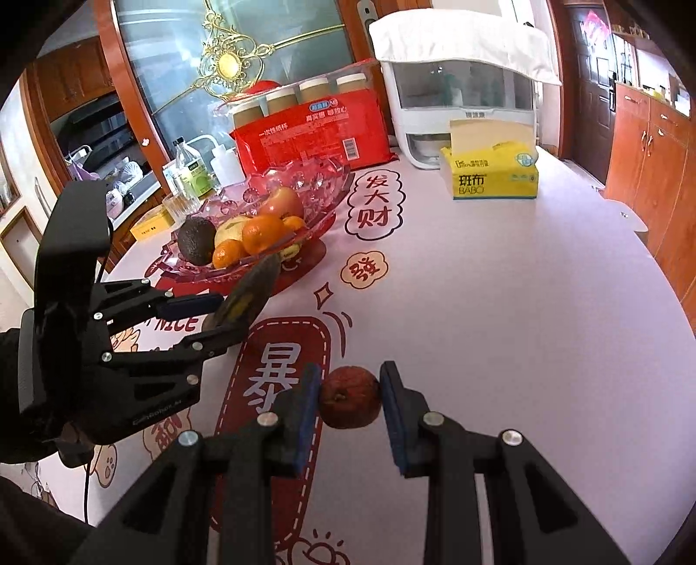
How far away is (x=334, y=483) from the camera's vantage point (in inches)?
5.76

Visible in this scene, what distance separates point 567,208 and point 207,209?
0.55 m

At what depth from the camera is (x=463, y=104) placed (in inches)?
11.82

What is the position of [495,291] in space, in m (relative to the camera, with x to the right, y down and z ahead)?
(0.134, -0.007, 0.217)

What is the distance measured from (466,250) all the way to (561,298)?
113 mm

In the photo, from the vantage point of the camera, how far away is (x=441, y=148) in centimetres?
35.0

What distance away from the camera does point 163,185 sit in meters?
0.64

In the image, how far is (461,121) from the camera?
0.989 feet

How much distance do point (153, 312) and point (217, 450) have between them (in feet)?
0.49

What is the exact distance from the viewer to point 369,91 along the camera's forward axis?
367mm

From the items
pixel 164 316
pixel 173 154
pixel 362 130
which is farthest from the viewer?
pixel 173 154

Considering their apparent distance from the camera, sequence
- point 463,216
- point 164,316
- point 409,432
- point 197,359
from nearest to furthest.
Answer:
point 409,432, point 197,359, point 164,316, point 463,216

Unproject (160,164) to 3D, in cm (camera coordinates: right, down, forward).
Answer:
(-58.4, -41.8, 59.2)

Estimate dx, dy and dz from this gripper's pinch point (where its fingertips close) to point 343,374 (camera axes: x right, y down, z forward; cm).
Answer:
(-0.4, -0.3, -1.5)

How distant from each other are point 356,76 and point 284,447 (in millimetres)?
523

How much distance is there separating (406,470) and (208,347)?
143 mm

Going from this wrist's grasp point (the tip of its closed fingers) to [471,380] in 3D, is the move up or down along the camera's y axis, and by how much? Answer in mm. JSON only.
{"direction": "down", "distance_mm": 23}

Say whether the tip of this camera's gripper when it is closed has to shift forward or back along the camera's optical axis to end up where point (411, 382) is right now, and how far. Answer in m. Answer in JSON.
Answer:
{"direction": "forward", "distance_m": 0.055}

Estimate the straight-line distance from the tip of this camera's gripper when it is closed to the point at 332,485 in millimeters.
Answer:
90

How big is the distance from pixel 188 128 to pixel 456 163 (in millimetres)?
709

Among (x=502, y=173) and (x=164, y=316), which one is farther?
(x=502, y=173)

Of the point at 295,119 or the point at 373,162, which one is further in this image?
the point at 373,162

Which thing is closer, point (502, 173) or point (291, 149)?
point (502, 173)

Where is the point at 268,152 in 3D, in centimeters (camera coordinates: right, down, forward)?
(-14.8, -26.9, 41.8)

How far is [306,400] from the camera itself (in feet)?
0.30

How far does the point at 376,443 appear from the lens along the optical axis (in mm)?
160

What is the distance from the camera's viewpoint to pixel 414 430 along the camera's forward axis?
75mm
